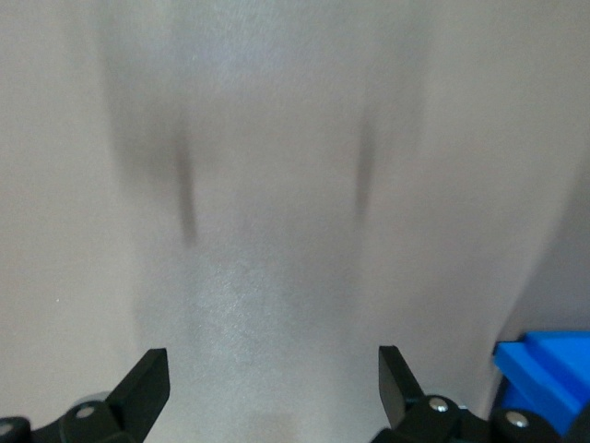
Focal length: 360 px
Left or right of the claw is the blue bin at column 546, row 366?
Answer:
right
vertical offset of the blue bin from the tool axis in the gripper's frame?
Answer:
4.1 cm down
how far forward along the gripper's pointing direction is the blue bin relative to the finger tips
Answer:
6.0 cm
